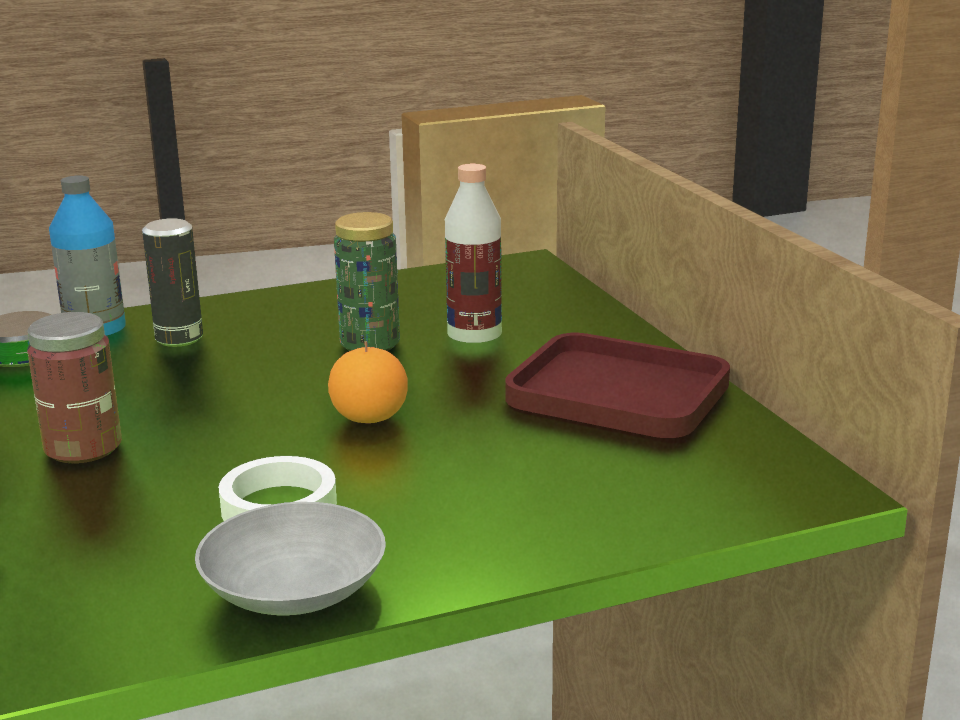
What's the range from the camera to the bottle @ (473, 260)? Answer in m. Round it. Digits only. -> 1.4
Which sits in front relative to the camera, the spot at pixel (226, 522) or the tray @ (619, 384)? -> spot at pixel (226, 522)
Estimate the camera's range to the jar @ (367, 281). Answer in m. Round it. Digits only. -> 1.4
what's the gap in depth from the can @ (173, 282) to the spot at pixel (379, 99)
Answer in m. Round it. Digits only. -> 2.7
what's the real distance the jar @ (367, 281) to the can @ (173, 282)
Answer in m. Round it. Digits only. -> 0.2
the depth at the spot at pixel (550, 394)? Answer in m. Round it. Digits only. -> 1.3
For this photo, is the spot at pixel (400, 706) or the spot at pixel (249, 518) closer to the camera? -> spot at pixel (249, 518)
